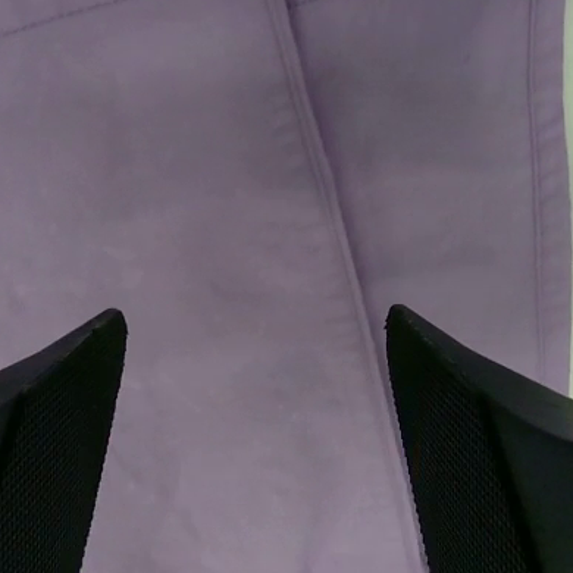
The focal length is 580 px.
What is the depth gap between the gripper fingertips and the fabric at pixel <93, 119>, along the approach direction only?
Roughly 6.0 cm.
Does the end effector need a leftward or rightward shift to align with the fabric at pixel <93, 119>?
Left, as far as I can tell.
